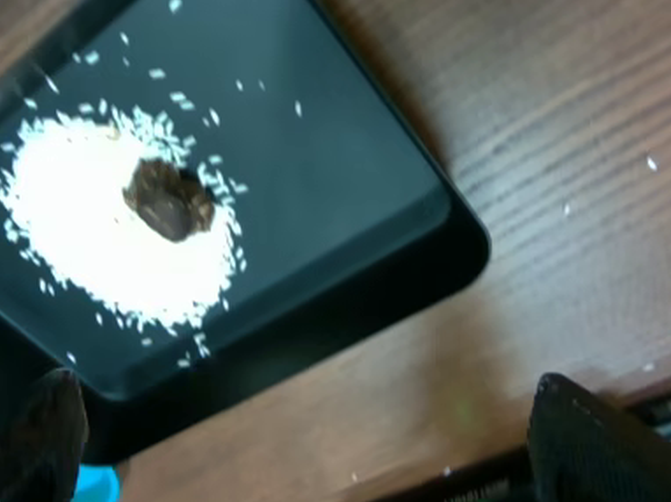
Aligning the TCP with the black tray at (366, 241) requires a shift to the right.
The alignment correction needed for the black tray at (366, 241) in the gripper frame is 3.0 cm to the right and 7.0 cm down.
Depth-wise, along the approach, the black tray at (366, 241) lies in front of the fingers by 18.1 cm.
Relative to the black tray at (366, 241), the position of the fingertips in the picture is lower.
